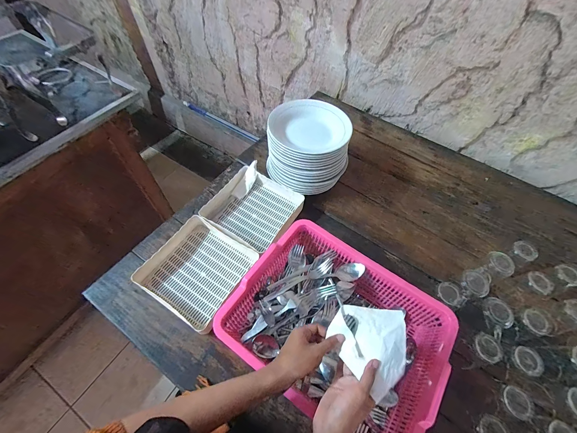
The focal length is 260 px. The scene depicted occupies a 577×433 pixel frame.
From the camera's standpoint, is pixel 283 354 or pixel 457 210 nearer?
pixel 283 354

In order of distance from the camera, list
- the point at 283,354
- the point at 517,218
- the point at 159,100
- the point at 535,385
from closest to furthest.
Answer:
the point at 283,354 < the point at 535,385 < the point at 517,218 < the point at 159,100

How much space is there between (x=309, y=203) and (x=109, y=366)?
3.701 ft

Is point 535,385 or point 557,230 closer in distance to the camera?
point 535,385

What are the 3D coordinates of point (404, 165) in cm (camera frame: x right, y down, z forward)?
(40.3, -17.7, 90.3)

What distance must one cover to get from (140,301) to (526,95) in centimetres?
117.3

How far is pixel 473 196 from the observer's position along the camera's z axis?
0.836 metres

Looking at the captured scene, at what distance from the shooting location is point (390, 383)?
0.376 metres

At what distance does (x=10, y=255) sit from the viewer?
0.849 m

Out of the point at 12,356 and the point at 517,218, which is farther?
the point at 12,356

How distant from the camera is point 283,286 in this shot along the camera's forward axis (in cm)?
55.4

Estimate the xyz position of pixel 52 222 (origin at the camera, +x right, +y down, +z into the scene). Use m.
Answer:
(-0.820, 0.020, 0.907)

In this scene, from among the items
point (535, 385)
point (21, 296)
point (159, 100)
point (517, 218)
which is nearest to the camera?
point (535, 385)

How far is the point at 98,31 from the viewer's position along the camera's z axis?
174.4cm

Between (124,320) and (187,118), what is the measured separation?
5.203ft

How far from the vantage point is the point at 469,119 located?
2.918ft

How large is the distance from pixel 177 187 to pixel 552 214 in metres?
1.767

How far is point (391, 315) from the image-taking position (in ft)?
1.370

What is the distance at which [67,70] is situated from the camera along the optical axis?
84.7 centimetres

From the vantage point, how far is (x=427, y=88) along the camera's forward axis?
2.950 feet

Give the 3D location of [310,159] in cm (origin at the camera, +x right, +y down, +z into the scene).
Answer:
(5.8, -15.4, 70.2)

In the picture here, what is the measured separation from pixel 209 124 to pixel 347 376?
1717 mm

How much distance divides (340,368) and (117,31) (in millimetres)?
2234
